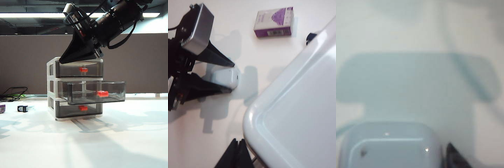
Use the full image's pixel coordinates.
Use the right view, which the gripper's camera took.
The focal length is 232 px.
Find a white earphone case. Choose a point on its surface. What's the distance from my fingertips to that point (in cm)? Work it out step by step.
Where the fingertips would meet: at (380, 153), depth ≈ 9.5 cm
White earphone case: at (389, 152), depth ≈ 9.7 cm
Ahead = object depth - fingertip depth = 9.7 - 9.5 = 0.2 cm
Right of the fingertips ≈ 0.4 cm
Down from the fingertips ≈ 0.0 cm
Straight-line distance = √(ahead² + right² + down²) = √(0.2² + 0.4² + 0.0²) = 0.4 cm
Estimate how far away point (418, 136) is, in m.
0.102
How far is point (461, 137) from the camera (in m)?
0.113
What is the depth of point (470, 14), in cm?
13.5
